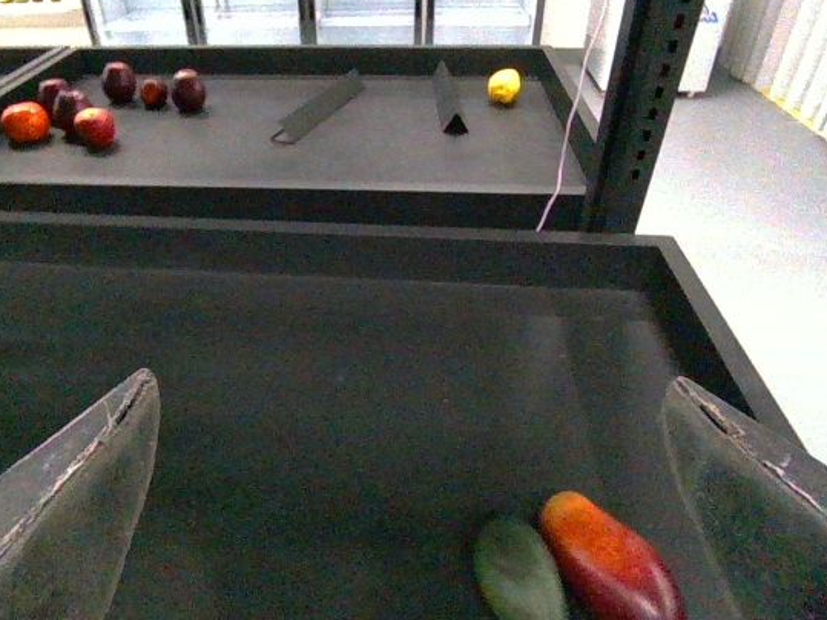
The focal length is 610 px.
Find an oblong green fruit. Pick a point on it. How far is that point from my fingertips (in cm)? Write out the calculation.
Where the fingertips would meet: at (407, 396), depth ≈ 10.0 cm
Oblong green fruit: at (519, 571), depth ≈ 44.6 cm
Forward = object depth - fingertip depth = 44.6 - 10.0 = 34.6 cm
Right of the fingertips ≈ 11.0 cm
Down from the fingertips ≈ 20.7 cm
Straight-line distance = sqrt(forward^2 + right^2 + down^2) = sqrt(34.6^2 + 11.0^2 + 20.7^2) = 41.8 cm
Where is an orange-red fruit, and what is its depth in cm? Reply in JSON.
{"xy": [608, 557], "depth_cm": 45.1}
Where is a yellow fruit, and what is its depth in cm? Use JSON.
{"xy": [504, 83], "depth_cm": 130.7}
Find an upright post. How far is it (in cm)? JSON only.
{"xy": [652, 52], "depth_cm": 65.5}
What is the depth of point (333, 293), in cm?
80.4
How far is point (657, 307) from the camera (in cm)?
74.4
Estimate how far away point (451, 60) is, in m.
1.48
